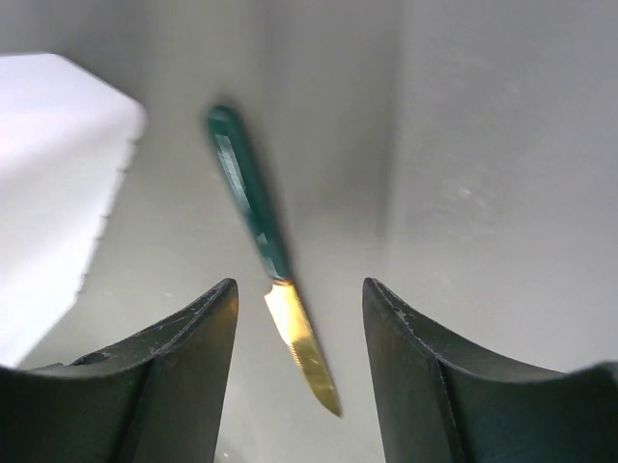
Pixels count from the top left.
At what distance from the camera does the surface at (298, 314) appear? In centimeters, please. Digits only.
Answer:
19.6
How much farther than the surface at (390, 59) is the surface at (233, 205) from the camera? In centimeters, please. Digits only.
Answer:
4.0
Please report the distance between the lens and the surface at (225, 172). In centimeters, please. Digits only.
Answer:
15.8
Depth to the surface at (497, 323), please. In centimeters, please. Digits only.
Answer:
18.2
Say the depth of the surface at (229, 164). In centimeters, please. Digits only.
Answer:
15.5
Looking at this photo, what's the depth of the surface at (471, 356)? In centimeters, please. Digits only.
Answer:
7.7
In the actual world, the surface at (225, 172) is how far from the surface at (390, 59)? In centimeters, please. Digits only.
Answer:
7.7
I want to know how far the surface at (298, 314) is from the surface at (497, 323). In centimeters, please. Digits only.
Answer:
9.8
